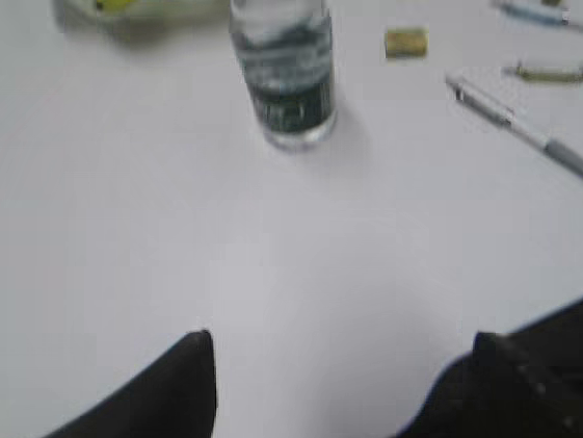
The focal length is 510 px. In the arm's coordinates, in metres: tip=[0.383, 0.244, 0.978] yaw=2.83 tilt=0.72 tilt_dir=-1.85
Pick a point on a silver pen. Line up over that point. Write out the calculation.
Silver pen: at (467, 93)
Going straight down, the gripper lands at: (343, 396)
Error right in the picture ~ 0.097 m
Error up in the picture ~ 0.228 m
Picture right, in the arm's axes = (cos(yaw), sin(yaw)) = (cos(2.83), sin(2.83)) = (-0.952, 0.307)
Picture up, in the arm's axes = (-sin(yaw), cos(yaw)) = (-0.307, -0.952)
Move = error right * picture right + error up * picture up = 0.097 * (-0.952, 0.307) + 0.228 * (-0.307, -0.952) = (-0.162, -0.187) m
Goal = tip + move = (0.383, 0.244) + (-0.162, -0.187) = (0.221, 0.057) m
Length of the move = sqrt((-0.162)**2 + (-0.187)**2) = 0.247 m
Lined up before moving (within 0.02 m)? 0.247 >= 0.02, so no
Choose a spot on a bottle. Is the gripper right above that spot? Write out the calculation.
Bottle: at (282, 36)
Going straight down, the gripper lands at: (343, 396)
Error right in the picture ~ -0.032 m
Error up in the picture ~ 0.174 m
Picture right, in the arm's axes = (cos(yaw), sin(yaw)) = (cos(2.83), sin(2.83)) = (-0.952, 0.307)
Picture up, in the arm's axes = (-sin(yaw), cos(yaw)) = (-0.307, -0.952)
Move = error right * picture right + error up * picture up = -0.032 * (-0.952, 0.307) + 0.174 * (-0.307, -0.952) = (-0.023, -0.175) m
Goal = tip + move = (0.383, 0.244) + (-0.023, -0.175) = (0.360, 0.069) m
Length of the move = sqrt((-0.023)**2 + (-0.175)**2) = 0.177 m
Lined up (within 0.02 m)? 0.177 >= 0.02, so no
